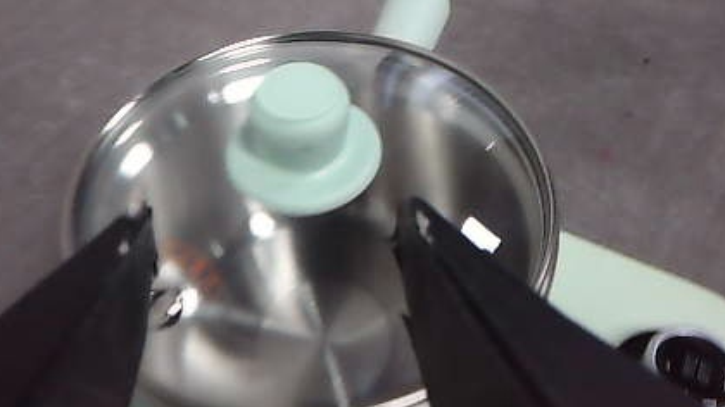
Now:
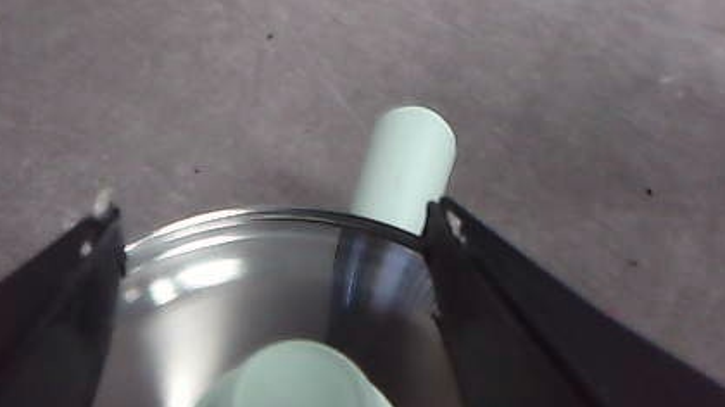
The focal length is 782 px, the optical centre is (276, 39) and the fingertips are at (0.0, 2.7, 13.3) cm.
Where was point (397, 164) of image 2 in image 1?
[401, 16]
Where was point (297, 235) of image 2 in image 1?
[321, 51]
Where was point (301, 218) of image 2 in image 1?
[322, 43]
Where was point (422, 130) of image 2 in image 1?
out of view
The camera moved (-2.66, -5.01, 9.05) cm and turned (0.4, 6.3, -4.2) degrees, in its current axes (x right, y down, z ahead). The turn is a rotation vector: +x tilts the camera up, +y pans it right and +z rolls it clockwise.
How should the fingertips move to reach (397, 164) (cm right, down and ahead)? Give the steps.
Match in image 1: (401, 16)
Lens distortion: small
With the camera's turn undone = (401, 16) rotated by (-0.4, -6.3, 4.2) degrees = (315, 28)
Parallax in y = 28 - 164 = -136 px
Pixels from centre = 28 - 39 = -11 px
Depth = (focal length * move down - pixels from centre * move ahead) / parallax = (782 * (-5.01) - (-11) * 9.05) / (-136) = (-3917.82 - (-99.55)) / (-136) = -3818.27 / (-136) = 28.1 cm
Right of the camera = (x - centre x) * depth / focal length = (397 - 276) * 28.1 / 782 = 4.3 cm
Down from the camera = (y - centre y) * depth / focal length = (164 - 39) * 28.1 / 782 = 4.5 cm
Offset = (right, down, depth) - fingertips = (4.3, 4.5, 28.1) - (0.0, 2.7, 13.3) = (4.3, 1.8, 14.8) cm
Would closing now pinch that exact spot? no
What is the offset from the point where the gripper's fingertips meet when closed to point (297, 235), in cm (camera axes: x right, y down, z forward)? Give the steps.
Match in image 1: (321, 51)
Lens distortion: small
With the camera's turn undone = (321, 51) rotated by (-0.4, -6.3, 4.2) degrees = (234, 57)
Parallax in y = 57 - 235 = -178 px
Pixels from centre = 57 - 39 = 18 px
Depth = (focal length * move down - pixels from centre * move ahead) / parallax = (782 * (-5.01) - 18 * 9.05) / (-178) = (-3917.82 - 162.9) / (-178) = -4080.72 / (-178) = 22.9 cm
Right of the camera = (x - centre x) * depth / focal length = (297 - 276) * 22.9 / 782 = 0.6 cm
Down from the camera = (y - centre y) * depth / focal length = (235 - 39) * 22.9 / 782 = 5.7 cm
Offset = (right, down, depth) - fingertips = (0.6, 5.7, 22.9) - (0.0, 2.7, 13.3) = (0.6, 3.0, 9.6) cm
Would closing now pinch that exact spot? no
